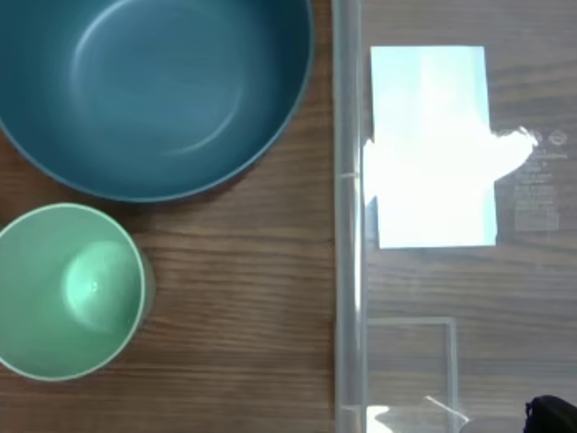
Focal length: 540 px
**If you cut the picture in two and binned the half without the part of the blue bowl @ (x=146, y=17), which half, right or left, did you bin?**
right

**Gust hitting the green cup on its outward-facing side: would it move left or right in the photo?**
right

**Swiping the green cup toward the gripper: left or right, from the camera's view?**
right

